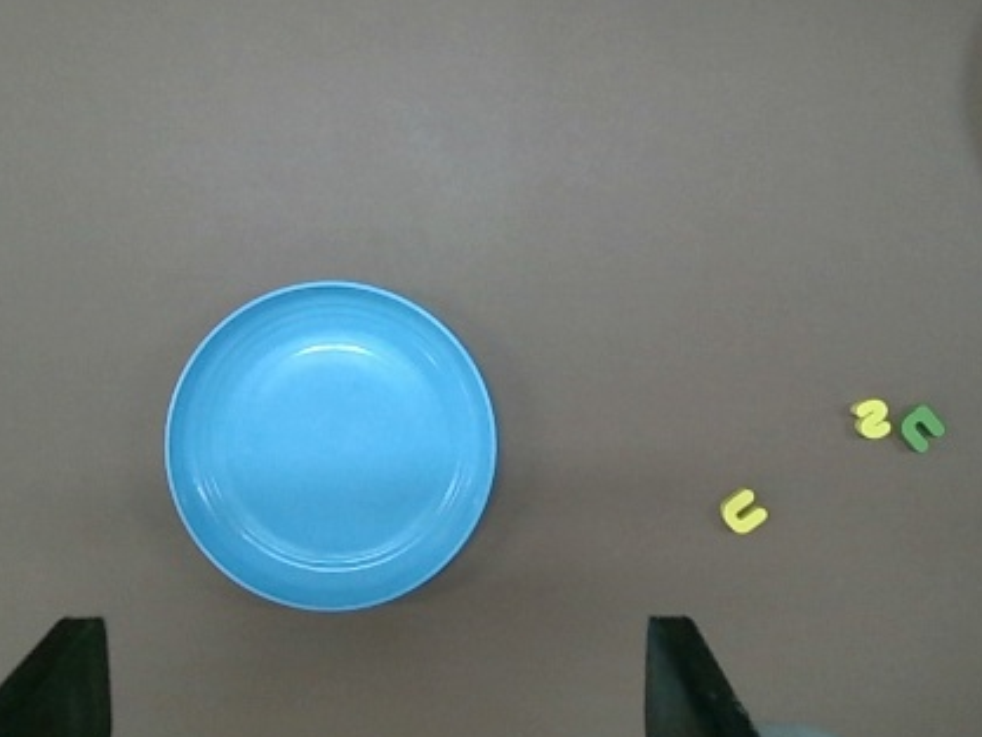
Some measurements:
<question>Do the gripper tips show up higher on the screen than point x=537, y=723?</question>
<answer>yes</answer>
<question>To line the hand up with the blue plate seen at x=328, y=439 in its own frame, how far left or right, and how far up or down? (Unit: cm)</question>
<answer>left by 5.8, down by 6.4</answer>
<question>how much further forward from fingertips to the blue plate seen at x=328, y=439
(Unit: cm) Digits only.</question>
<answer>39.3</answer>
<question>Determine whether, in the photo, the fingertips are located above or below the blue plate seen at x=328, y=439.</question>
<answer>below</answer>
